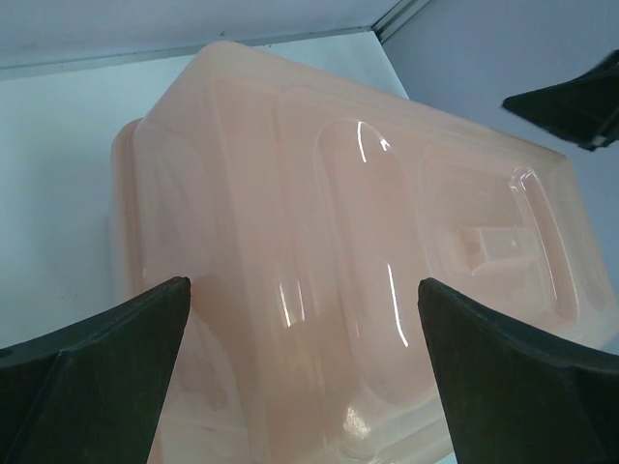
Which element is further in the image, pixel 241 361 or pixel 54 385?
pixel 241 361

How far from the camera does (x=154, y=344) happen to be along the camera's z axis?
4.54 inches

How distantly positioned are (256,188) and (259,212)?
0.46 inches

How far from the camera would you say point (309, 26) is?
52.1 centimetres

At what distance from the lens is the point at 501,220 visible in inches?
11.68

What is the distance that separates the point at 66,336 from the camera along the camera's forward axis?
0.283 feet

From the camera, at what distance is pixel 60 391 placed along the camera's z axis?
0.237 feet

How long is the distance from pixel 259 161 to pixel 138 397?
4.26 inches

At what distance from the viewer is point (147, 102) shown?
1.142ft

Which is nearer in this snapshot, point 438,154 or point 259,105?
point 259,105

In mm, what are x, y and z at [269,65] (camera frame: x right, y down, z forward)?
(-23, -91, 198)

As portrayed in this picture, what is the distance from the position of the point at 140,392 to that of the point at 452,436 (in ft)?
0.31

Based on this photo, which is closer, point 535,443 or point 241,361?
point 535,443

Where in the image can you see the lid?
(358, 242)

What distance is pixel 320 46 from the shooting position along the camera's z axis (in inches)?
21.11

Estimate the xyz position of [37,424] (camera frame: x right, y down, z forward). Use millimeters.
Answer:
(-49, 33, 66)

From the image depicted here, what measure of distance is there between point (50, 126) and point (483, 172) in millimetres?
343

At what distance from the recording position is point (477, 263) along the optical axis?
0.26 metres
